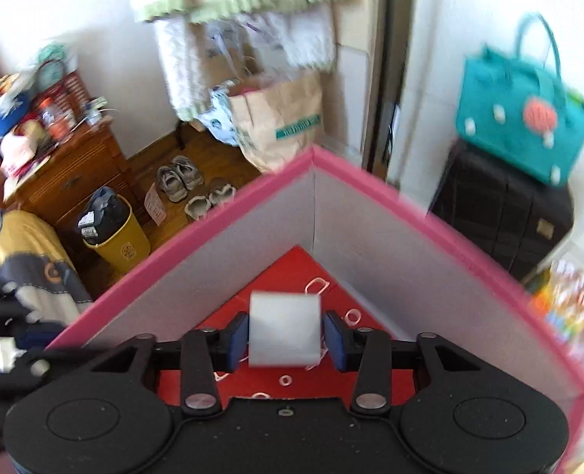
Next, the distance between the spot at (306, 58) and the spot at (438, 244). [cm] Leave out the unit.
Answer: 98.4
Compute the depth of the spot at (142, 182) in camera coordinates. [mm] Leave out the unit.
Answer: 1225
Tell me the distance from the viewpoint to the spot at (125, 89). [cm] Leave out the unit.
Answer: 101.7
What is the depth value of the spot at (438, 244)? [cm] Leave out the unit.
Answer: 12.4
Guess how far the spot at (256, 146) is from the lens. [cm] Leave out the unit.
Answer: 96.2
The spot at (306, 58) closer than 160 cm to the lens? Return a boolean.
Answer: true
